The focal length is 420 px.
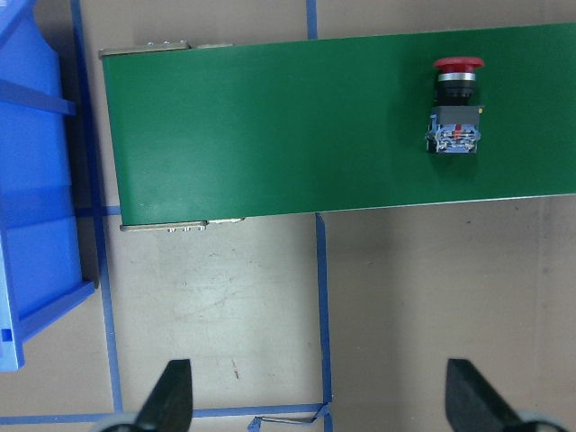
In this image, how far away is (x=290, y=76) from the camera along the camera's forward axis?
37.9 centimetres

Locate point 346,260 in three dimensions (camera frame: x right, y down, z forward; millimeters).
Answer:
(56, 49, 466)

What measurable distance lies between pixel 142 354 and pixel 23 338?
0.517ft

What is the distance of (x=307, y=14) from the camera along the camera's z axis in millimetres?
424

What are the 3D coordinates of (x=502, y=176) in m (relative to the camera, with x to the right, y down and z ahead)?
(0.190, -0.036, 0.385)

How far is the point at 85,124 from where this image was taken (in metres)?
0.442

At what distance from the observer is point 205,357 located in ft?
1.582

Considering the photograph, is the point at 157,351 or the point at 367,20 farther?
the point at 157,351

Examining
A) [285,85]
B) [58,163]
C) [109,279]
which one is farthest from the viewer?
[109,279]

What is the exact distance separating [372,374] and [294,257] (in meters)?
0.166

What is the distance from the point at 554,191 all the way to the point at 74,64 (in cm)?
48.8

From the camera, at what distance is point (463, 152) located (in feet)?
1.179

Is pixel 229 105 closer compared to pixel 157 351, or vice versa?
pixel 229 105

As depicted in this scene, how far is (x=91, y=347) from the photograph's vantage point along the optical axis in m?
0.480

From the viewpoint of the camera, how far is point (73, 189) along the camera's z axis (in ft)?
1.483

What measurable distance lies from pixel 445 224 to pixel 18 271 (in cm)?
41.3

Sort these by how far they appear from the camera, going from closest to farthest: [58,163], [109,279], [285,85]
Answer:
[285,85]
[58,163]
[109,279]

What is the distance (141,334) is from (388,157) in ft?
1.097

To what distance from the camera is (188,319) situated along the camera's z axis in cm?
47.6

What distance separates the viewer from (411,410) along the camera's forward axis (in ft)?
1.622

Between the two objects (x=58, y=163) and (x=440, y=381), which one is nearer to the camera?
(x=58, y=163)

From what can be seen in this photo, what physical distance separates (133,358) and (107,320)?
5.3 cm

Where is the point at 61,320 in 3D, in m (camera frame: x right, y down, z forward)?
(-0.265, 0.119, 0.475)
